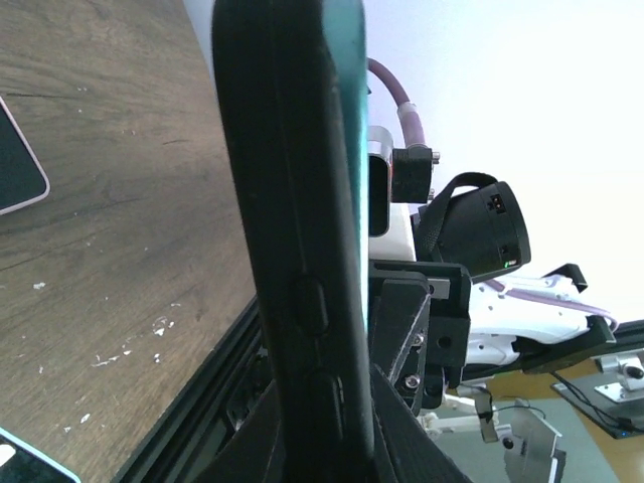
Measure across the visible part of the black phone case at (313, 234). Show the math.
Physical span ≈ 1.4 cm
Edge pixels: (247, 247), (357, 227)
Span in pixels = sqrt((357 - 247)^2 + (247 - 227)^2) = 112 px
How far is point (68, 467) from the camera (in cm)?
27.3
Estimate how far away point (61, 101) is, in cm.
35.2
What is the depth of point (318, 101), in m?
0.04
